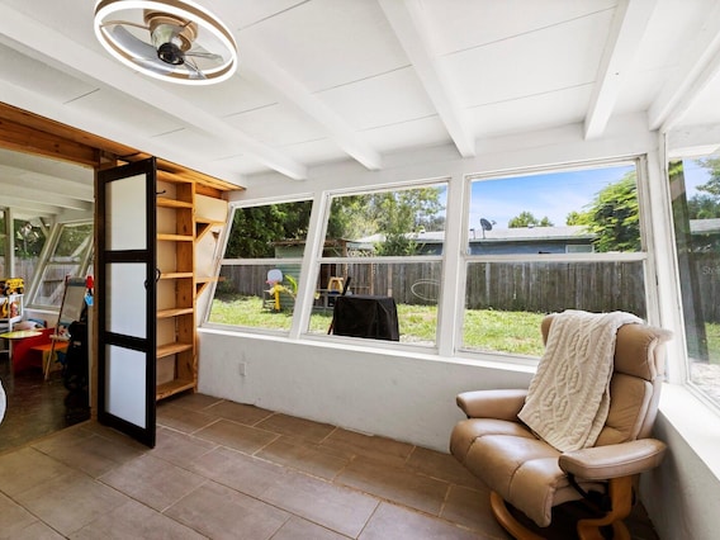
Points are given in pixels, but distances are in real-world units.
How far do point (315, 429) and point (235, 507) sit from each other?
40.3 inches

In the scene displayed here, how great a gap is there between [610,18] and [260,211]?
3282 mm

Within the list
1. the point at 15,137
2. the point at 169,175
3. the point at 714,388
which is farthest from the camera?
the point at 169,175

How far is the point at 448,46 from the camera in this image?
169 centimetres

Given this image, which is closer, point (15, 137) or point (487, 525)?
point (487, 525)

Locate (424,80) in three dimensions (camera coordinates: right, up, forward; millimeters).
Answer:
(323, 970, 1817)

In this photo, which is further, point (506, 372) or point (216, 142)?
point (216, 142)

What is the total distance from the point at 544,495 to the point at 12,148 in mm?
3636

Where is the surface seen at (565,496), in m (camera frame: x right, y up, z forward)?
(0.86, -0.94, 1.51)

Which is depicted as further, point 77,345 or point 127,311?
point 77,345

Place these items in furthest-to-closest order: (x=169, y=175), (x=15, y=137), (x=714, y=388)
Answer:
(x=169, y=175) > (x=15, y=137) > (x=714, y=388)

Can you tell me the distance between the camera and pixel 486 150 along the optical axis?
2757mm

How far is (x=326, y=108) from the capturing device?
2.27 metres

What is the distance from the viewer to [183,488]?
6.64ft

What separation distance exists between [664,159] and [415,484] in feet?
8.25

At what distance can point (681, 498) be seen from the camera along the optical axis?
1.53m

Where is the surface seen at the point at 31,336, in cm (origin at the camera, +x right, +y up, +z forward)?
(-399, -81, 409)

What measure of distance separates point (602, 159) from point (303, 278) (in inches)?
100

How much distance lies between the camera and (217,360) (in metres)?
3.51

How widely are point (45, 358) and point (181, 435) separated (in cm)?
269

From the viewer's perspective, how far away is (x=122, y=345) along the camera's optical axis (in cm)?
276

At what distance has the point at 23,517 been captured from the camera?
1.73 metres

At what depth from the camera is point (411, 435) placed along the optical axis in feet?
8.69
